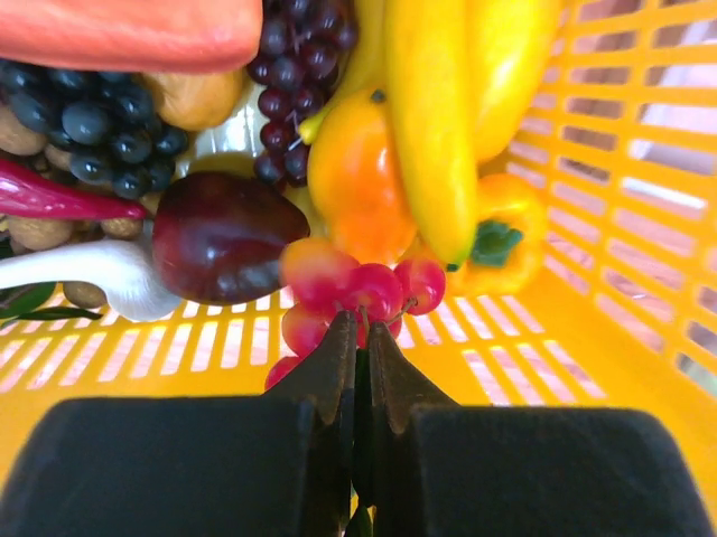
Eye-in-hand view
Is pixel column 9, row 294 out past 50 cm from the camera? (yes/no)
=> No
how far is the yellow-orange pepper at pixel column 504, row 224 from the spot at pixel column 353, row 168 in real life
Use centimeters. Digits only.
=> 8.7
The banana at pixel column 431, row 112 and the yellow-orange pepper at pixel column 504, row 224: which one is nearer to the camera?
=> banana
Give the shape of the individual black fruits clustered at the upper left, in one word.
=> Round
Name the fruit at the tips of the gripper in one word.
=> Grapes
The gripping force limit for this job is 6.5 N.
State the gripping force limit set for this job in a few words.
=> 6.5 N
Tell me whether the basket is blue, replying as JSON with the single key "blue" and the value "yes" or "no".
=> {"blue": "no"}
